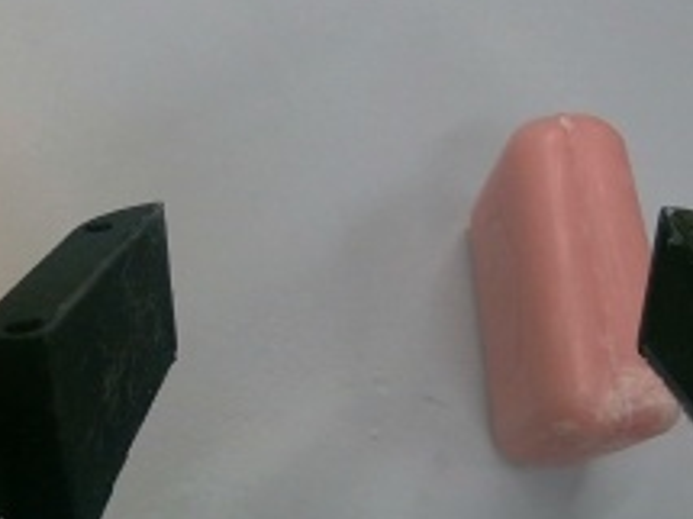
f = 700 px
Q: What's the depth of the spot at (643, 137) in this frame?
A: 9.1 inches.
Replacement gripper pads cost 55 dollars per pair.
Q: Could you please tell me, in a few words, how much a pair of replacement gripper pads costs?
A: 55 dollars
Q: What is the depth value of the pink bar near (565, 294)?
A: 5.8 inches.
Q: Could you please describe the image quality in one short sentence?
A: The image is somewhat soft and slightly blurry.
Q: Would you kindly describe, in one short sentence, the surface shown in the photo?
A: It is a plain, pale grey or whitish surface.
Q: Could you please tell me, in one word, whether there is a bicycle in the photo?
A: No
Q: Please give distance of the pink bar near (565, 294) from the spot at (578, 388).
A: 0.8 inches.
